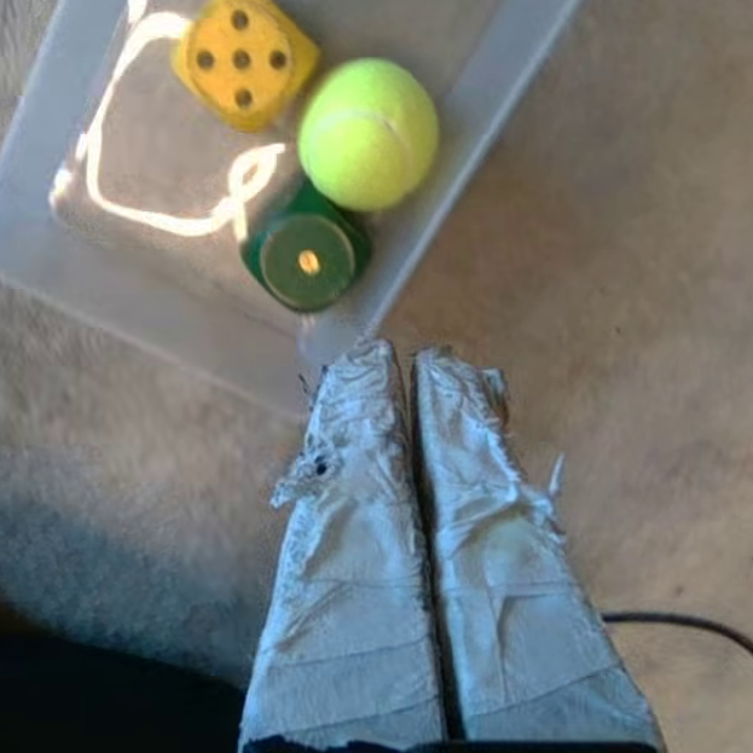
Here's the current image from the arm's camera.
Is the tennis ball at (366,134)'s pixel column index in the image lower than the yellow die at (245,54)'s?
no

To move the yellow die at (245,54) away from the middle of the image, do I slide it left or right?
left

